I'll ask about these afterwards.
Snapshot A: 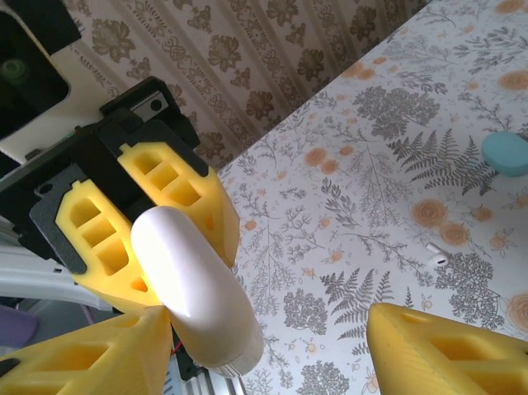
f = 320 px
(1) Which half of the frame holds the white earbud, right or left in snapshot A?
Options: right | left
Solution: right
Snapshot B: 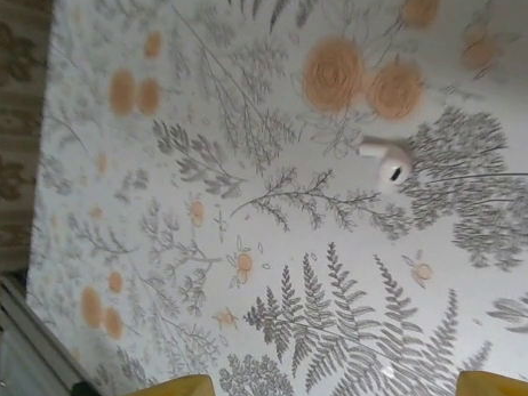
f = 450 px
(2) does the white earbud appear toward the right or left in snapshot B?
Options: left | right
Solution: right
